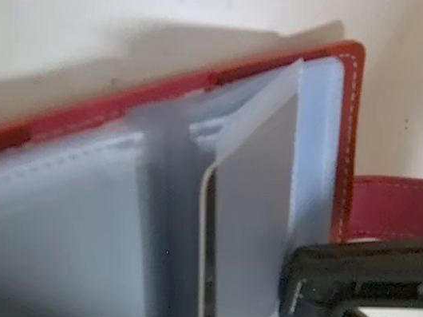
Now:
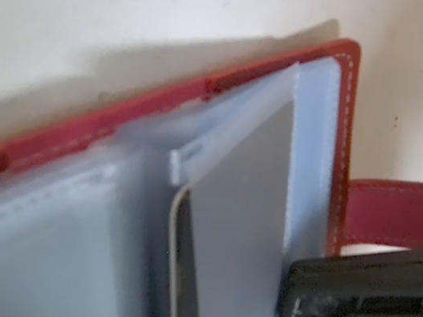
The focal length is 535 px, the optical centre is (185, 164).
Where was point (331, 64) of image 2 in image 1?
[334, 63]
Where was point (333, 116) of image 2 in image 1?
[338, 113]
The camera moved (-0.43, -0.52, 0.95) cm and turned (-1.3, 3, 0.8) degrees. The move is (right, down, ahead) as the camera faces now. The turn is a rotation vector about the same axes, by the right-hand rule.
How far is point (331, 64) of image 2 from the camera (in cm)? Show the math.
Same point in image 1: (334, 63)
Lens distortion: small, but non-square pixels can throw off triangulation
Depth ≈ 12.8 cm
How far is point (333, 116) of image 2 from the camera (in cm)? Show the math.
Same point in image 1: (338, 113)
Lens distortion: small
With the camera's turn undone = (338, 113) rotated by (1.3, -3, -0.8) degrees = (308, 100)
Parallax in x = 308 - 333 = -25 px
Pixels from centre = 308 - 185 = 123 px
Depth = (focal length · move right - pixels from centre · move ahead) / parallax = (535 · (-0.43) - 123 · 0.95) / (-25) = (-230.05 - 116.85) / (-25) = -346.9 / (-25) = 13.9 cm
